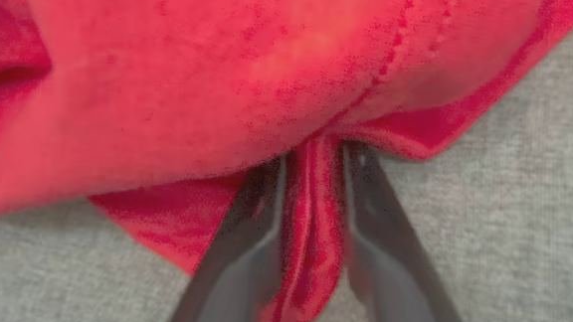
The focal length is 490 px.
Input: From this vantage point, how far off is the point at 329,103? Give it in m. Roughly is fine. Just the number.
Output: 0.07
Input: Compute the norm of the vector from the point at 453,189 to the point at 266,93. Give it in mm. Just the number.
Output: 41
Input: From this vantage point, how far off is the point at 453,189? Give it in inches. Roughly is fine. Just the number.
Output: 3
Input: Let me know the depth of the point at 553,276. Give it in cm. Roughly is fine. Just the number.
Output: 8
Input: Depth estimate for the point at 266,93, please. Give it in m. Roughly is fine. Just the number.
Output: 0.07
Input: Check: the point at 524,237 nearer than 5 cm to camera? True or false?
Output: false
